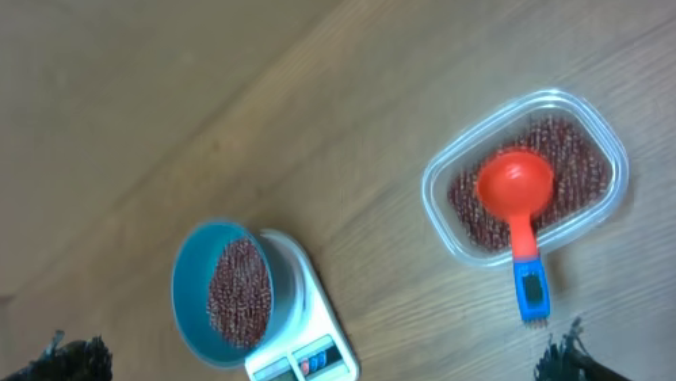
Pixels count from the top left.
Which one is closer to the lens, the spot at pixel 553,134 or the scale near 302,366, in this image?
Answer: The spot at pixel 553,134 is in front.
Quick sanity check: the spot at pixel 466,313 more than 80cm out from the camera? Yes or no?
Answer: no
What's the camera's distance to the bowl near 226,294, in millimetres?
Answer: It's about 559mm away.
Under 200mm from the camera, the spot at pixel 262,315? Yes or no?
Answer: no
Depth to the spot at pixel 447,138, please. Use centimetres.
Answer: It's about 48.6cm away.
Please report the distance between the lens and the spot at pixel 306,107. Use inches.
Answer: It's roughly 23.2in from the lens.
